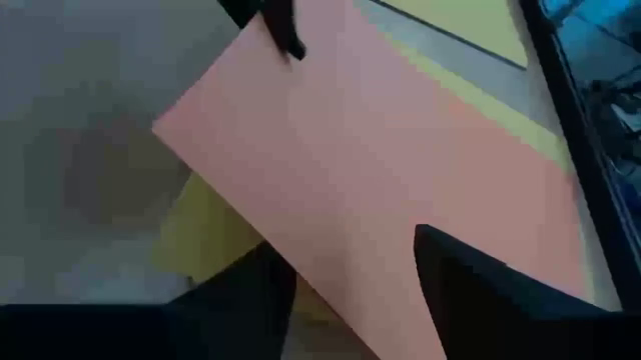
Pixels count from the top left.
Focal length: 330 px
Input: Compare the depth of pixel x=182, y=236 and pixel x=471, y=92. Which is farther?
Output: pixel x=471, y=92
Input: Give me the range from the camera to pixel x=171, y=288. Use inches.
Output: 5.8
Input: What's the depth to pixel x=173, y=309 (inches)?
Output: 1.4
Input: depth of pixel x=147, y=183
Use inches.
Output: 6.3
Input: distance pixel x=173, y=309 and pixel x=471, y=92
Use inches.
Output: 12.6
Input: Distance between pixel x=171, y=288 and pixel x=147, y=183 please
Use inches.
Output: 2.1
